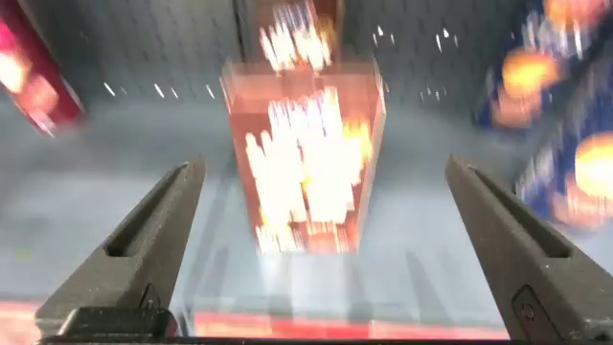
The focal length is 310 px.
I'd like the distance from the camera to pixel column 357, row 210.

approx. 9in

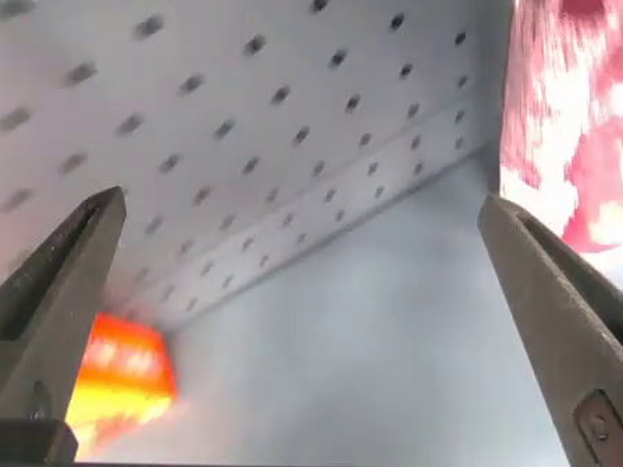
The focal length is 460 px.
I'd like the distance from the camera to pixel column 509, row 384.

approx. 9in

